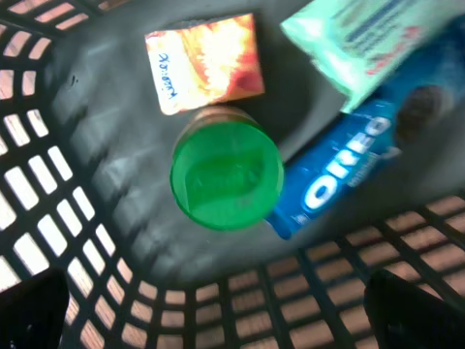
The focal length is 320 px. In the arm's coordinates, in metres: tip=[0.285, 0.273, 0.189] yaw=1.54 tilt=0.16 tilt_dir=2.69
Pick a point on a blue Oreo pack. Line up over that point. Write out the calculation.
Blue Oreo pack: pixel (333, 166)
Where the gripper would land: (202, 186)
Gap right in the picture ≈ 0.102 m
Gap up in the picture ≈ -0.005 m (measured in the arm's xy plane; from this camera angle, the point appears above the landing spot)
Picture right, in the arm's axes = (cos(yaw), sin(yaw)) = (cos(1.54), sin(1.54)) = (0.031, 1.000)
Picture up, in the arm's axes = (-sin(yaw), cos(yaw)) = (-1.000, 0.031)
Move = gap right × picture right + gap up × picture up = 0.102 × (0.031, 1.000) + (-0.005) × (-1.000, 0.031) = (0.008, 0.102) m
New position = tip + move = (0.285, 0.273) + (0.008, 0.102) = (0.293, 0.375) m
Distance to move = √(0.008² + 0.102²) = 0.102 m
Lined up already (within 0.02 m)? 0.102 ≥ 0.02, so no
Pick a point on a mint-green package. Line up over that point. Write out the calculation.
Mint-green package: pixel (359, 35)
Where the gripper would land: (202, 186)
Gap right in the picture ≈ 0.109 m
Gap up in the picture ≈ 0.089 m
Picture right, in the arm's axes = (cos(yaw), sin(yaw)) = (cos(1.54), sin(1.54)) = (0.031, 1.000)
Picture up, in the arm's axes = (-sin(yaw), cos(yaw)) = (-1.000, 0.031)
Move = gap right × picture right + gap up × picture up = 0.109 × (0.031, 1.000) + 0.089 × (-1.000, 0.031) = (-0.086, 0.112) m
New position = tip + move = (0.285, 0.273) + (-0.086, 0.112) = (0.199, 0.385) m
Distance to move = √((-0.086)² + 0.112²) = 0.141 m
Lined up already (within 0.02 m)? 0.141 ≥ 0.02, so no
